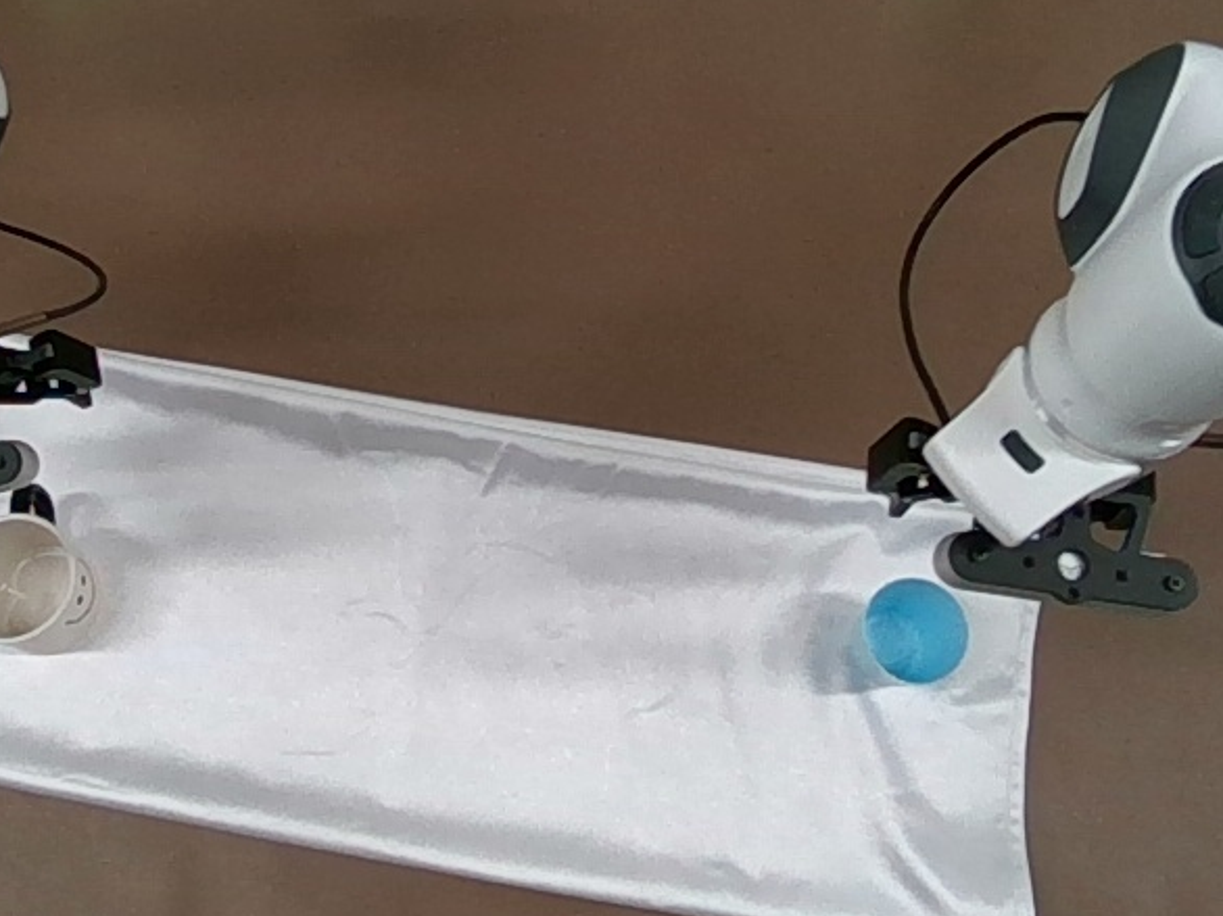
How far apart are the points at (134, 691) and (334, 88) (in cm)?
54.2
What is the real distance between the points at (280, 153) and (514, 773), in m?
0.555
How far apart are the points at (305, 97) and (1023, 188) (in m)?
0.624
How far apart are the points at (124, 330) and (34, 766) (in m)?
0.352
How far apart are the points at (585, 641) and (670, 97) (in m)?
0.485
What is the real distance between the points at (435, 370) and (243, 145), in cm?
27.3
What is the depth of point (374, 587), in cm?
106.1
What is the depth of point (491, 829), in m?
0.993
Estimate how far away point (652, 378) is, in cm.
111.8
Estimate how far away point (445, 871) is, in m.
0.984
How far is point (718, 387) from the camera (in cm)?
111.0
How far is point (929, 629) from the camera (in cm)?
102.1
